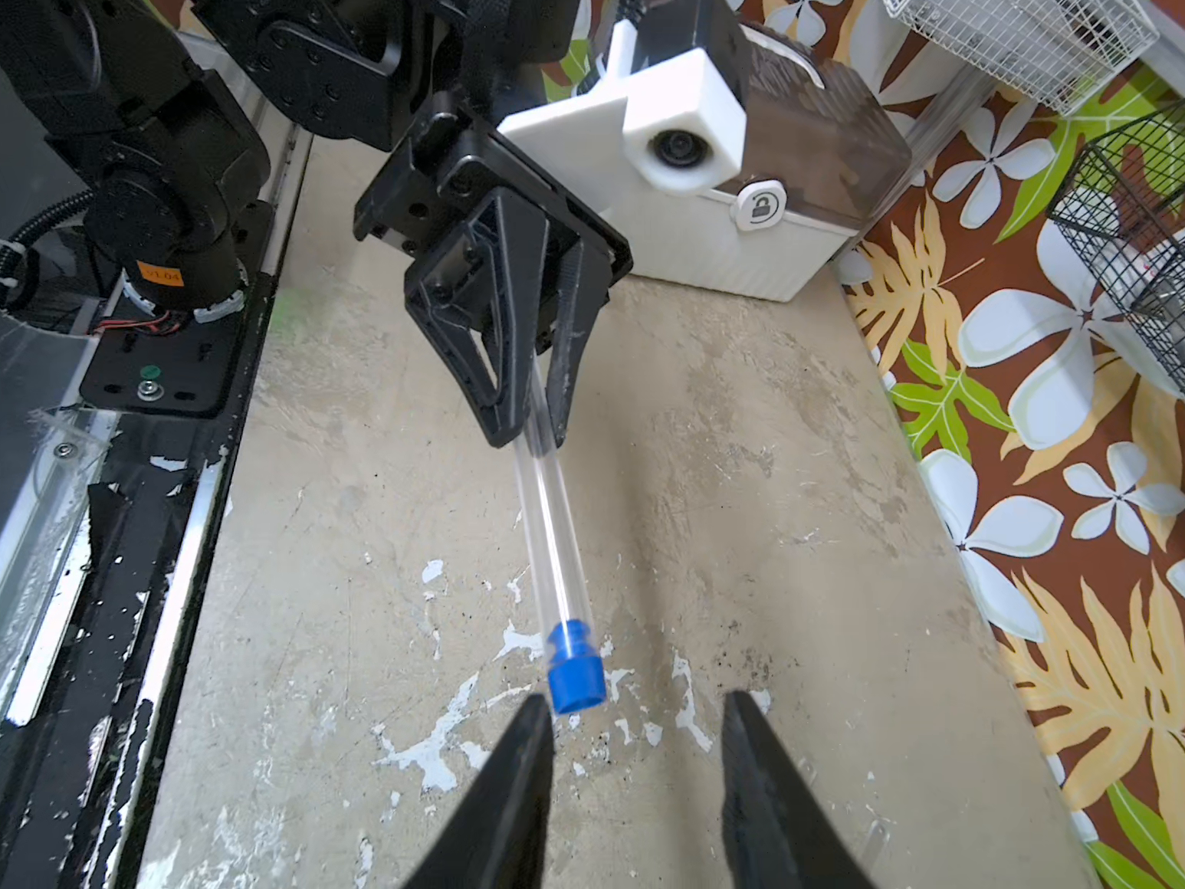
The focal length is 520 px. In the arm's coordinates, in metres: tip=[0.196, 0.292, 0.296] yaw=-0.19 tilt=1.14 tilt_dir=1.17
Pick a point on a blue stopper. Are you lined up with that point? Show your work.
Blue stopper: pixel (575, 665)
Going straight down, the gripper lands at: (437, 798)
Offset right in the image ≈ 0.000 m
Offset up in the image ≈ 0.017 m
Image right, in the arm's axes = (cos(yaw), sin(yaw)) = (cos(-0.19), sin(-0.19)) = (0.982, -0.189)
Image up, in the arm's axes = (-sin(yaw), cos(yaw)) = (0.189, 0.982)
Move = offset right × image right + offset up × image up = 0.000 × (0.982, -0.189) + 0.017 × (0.189, 0.982) = (0.003, 0.017) m
Target = tip + move = (0.196, 0.292) + (0.003, 0.017) = (0.199, 0.309) m
Distance to move = √(0.003² + 0.017²) = 0.017 m
Lined up (within 0.02 m)? 0.017 < 0.02, so yes
